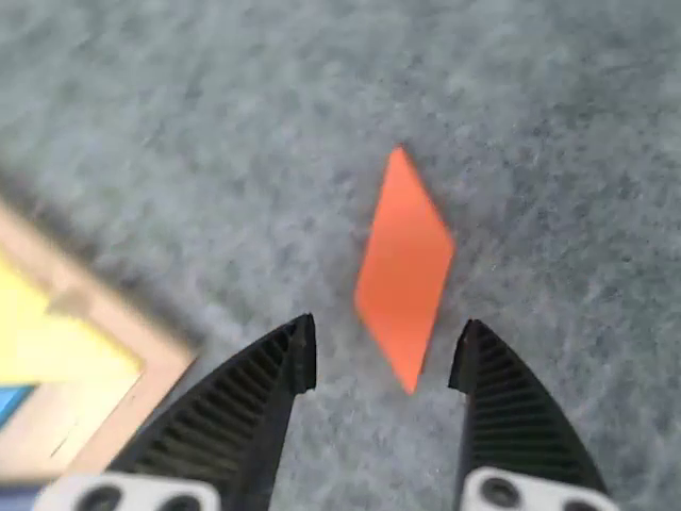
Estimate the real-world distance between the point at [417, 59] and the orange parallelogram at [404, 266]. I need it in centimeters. 6.4
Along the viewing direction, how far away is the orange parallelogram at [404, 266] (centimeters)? 14.7
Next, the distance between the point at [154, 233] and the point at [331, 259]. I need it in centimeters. 5.6
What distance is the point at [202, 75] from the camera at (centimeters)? 14.8
